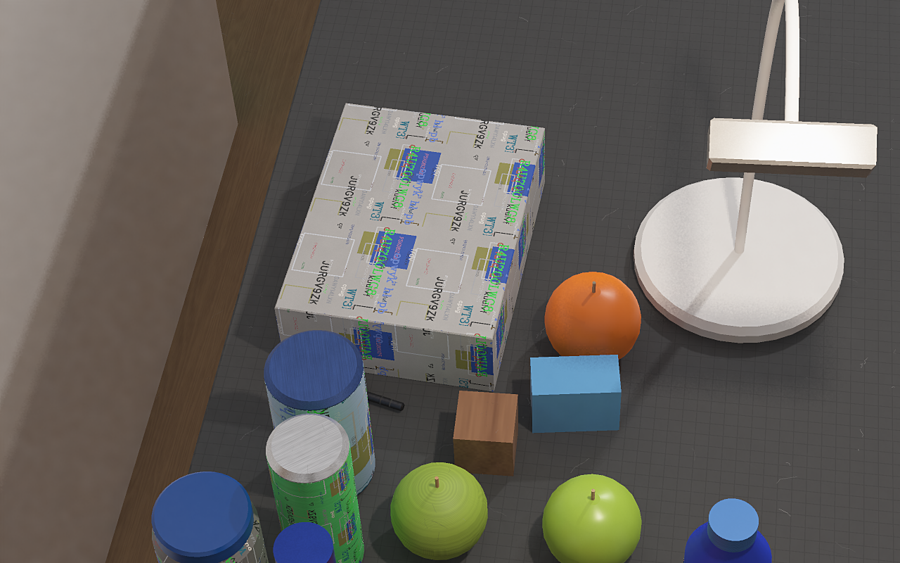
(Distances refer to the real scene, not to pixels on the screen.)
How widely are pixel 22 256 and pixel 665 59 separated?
29.47 inches

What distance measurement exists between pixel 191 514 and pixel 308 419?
0.094 m

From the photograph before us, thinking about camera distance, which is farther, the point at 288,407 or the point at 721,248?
the point at 721,248

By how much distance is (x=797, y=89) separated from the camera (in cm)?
102.3

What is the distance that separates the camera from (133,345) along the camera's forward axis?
7.743 ft

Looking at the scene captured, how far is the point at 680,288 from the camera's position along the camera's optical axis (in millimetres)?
1380

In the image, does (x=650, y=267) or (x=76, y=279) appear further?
(x=76, y=279)

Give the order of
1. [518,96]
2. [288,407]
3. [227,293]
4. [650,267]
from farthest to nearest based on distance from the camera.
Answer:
[227,293] > [518,96] > [650,267] > [288,407]

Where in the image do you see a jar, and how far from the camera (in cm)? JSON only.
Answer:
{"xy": [207, 522], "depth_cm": 116.1}

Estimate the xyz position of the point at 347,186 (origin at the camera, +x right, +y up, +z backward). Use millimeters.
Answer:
(-77, 72, -1397)

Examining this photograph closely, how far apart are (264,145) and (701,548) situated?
1.741 m

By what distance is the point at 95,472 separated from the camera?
88.60 inches

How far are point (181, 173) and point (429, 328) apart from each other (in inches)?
49.96

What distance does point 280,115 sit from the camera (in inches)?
110.82

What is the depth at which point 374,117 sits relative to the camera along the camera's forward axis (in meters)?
1.442

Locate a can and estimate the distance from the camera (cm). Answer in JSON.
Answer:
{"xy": [316, 481], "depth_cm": 114.8}

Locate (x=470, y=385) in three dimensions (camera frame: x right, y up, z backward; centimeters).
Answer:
(1.5, -7.6, -134.7)

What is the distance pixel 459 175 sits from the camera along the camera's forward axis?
1399 millimetres

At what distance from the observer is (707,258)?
139.7 cm
